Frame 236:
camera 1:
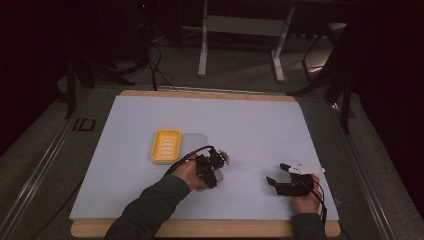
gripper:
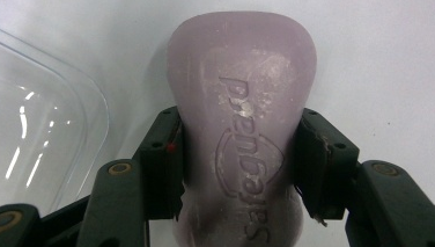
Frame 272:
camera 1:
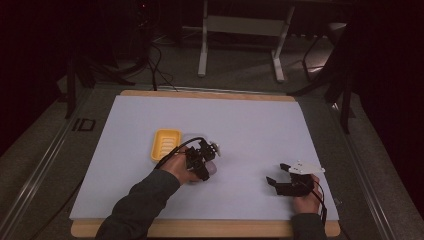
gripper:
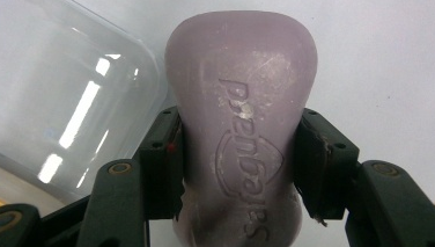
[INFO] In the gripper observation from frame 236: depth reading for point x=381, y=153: 11.7 cm
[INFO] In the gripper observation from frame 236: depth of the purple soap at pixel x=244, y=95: 7.3 cm
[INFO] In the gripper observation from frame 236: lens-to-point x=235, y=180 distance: 7.8 cm
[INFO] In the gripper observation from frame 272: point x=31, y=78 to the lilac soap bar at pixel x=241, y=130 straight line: 12.9 cm
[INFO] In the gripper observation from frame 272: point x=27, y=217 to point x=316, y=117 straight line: 8.7 cm
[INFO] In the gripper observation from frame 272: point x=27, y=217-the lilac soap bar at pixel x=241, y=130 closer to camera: point x=27, y=217
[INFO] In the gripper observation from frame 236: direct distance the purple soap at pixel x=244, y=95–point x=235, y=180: 2.6 cm
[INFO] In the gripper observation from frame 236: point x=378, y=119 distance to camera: 11.4 cm
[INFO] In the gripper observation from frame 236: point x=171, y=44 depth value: 7.9 cm
